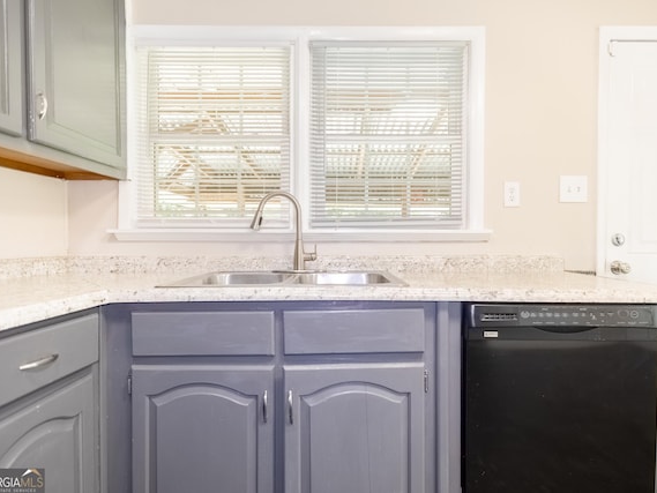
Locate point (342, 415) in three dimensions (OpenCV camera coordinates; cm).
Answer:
(4, 51, 115)

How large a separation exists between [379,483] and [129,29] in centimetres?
209

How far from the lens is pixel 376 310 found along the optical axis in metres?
1.17

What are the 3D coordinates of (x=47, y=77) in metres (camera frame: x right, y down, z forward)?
(-0.86, -0.51, 1.19)

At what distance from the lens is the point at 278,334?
46.2 inches

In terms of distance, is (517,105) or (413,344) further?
(517,105)

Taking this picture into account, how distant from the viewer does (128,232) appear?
174 centimetres

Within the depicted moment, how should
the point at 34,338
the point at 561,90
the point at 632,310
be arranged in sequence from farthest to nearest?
the point at 561,90 > the point at 632,310 > the point at 34,338

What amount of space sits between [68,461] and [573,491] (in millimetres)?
1417

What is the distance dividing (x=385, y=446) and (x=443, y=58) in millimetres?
1634

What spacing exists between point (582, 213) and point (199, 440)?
1.82m

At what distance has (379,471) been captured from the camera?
1150 mm

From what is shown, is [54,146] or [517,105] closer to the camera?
[54,146]

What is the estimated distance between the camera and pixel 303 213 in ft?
5.82

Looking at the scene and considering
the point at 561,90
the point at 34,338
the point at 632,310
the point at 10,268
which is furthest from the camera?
the point at 561,90

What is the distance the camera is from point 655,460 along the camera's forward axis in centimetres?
110

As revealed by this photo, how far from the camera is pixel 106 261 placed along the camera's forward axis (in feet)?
5.76

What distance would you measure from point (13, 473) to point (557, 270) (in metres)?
1.96

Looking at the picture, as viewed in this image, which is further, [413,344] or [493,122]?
[493,122]

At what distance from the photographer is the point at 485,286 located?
1198 mm

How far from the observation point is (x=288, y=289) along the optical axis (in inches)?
45.6

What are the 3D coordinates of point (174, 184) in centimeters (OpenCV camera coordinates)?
(-72, -29, 181)

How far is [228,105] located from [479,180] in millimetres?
1219
